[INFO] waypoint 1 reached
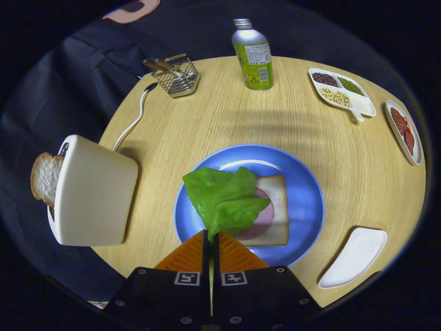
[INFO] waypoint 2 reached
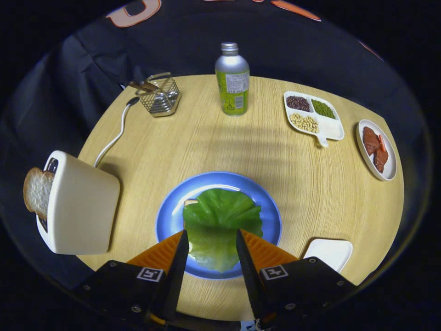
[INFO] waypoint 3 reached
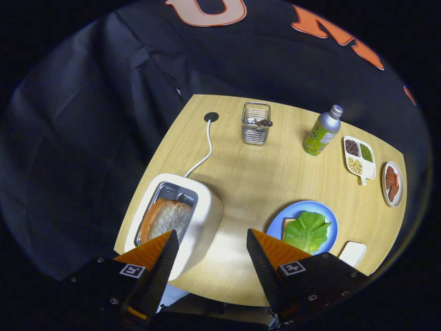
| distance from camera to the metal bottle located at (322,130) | 29.5 cm |
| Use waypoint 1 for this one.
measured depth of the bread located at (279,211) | 17.2 cm |
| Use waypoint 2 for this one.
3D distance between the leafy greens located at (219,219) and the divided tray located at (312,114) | 33.8 cm |
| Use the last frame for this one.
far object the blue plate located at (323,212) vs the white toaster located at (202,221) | the blue plate |
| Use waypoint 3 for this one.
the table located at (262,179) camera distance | 39.5 cm |
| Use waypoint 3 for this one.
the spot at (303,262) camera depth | 6.2 cm |
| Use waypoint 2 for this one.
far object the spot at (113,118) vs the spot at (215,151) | the spot at (113,118) |
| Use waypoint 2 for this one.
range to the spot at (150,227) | 24.5 cm |
